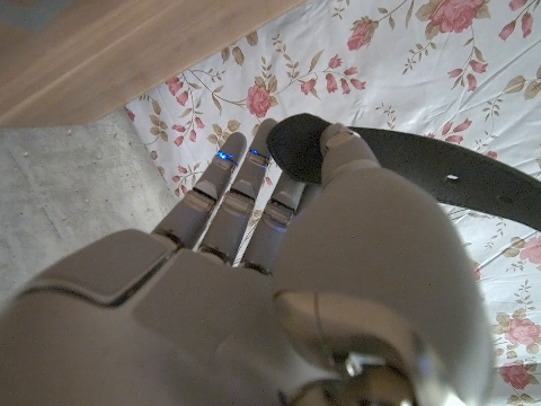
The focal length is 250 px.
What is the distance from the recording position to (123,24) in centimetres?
25.0

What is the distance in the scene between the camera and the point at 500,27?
370mm

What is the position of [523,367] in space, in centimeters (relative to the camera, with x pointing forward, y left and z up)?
(53.4, -53.0, -31.9)

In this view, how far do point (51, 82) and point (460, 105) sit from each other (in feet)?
1.856

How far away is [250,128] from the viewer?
18.88 inches

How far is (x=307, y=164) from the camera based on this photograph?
13.5 cm

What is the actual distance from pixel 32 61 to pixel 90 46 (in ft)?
0.177

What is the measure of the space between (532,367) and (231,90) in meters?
0.800

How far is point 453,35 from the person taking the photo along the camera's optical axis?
0.382 m

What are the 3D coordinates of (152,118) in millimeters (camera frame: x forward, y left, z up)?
(496, 234, 153)

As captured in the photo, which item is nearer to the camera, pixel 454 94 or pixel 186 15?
pixel 186 15

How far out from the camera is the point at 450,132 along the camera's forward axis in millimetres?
420

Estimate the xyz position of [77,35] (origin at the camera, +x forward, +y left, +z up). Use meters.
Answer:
(0.237, 0.183, 0.146)

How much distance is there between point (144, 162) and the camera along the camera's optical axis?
1.844 feet

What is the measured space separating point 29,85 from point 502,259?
744 millimetres

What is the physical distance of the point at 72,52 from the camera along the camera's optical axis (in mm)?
256

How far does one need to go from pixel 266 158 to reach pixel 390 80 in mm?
367

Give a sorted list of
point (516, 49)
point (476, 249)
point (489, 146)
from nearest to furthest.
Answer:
point (516, 49), point (489, 146), point (476, 249)

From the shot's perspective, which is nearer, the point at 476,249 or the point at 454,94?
the point at 454,94

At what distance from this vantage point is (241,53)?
441 mm

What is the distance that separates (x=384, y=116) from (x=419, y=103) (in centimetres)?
5.2

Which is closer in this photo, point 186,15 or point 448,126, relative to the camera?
point 186,15

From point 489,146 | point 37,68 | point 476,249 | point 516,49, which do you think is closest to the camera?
point 37,68
